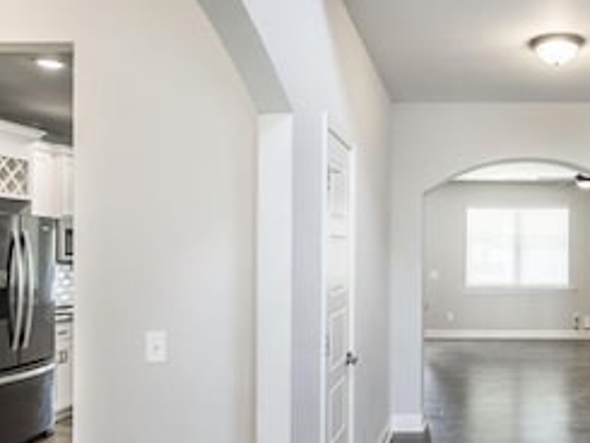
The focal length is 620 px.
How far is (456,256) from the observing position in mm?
10632

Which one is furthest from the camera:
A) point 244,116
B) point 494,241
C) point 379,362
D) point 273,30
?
point 494,241

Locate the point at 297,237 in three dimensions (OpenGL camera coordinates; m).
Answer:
(0.04, -0.06, -2.44)

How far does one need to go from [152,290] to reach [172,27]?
1.09 m

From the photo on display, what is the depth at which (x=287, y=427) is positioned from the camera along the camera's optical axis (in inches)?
91.0

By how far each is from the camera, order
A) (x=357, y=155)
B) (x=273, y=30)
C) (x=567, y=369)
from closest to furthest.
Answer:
(x=273, y=30) → (x=357, y=155) → (x=567, y=369)

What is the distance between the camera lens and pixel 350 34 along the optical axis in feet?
11.5

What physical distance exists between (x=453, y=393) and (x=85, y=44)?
16.2 feet

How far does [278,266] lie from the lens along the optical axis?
92.6 inches

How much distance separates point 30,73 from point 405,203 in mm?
2644

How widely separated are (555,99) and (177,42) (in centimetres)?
320

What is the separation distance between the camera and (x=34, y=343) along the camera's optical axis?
531cm

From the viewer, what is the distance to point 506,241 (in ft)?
34.1

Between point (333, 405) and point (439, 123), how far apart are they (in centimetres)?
290

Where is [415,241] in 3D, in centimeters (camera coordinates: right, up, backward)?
(103, -17, -515)

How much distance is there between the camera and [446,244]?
35.1ft

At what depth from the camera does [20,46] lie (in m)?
3.10

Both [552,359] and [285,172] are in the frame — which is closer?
[285,172]

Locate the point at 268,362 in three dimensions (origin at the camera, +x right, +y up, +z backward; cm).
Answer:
(-6, -51, -235)

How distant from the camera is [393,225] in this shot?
17.1 feet

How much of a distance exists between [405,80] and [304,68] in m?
2.24

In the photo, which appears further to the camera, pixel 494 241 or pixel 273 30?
pixel 494 241

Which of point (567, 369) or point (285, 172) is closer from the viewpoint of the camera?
point (285, 172)
